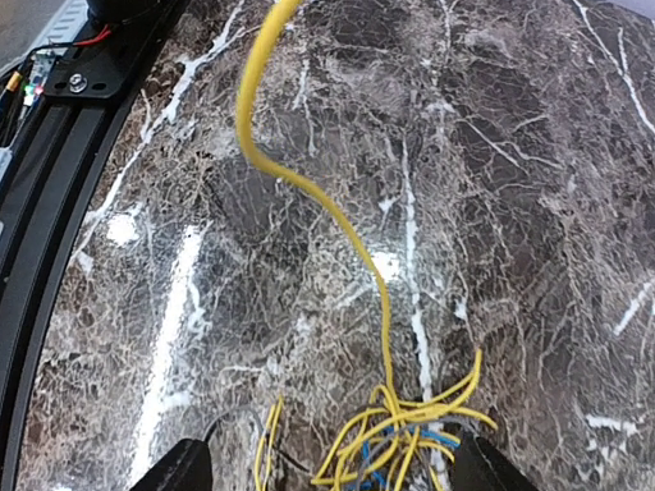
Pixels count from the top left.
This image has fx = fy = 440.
* **farther from viewpoint pixel (x=555, y=141) vs pixel (x=39, y=489):** pixel (x=555, y=141)
* **farther from lens, pixel (x=507, y=382) or pixel (x=488, y=457):** pixel (x=507, y=382)
* **pixel (x=195, y=477) depth estimate (inches):** 3.2
* **viewer distance to pixel (x=346, y=116) (inches):** 10.5
* **pixel (x=525, y=192) depth estimate (inches):** 9.9
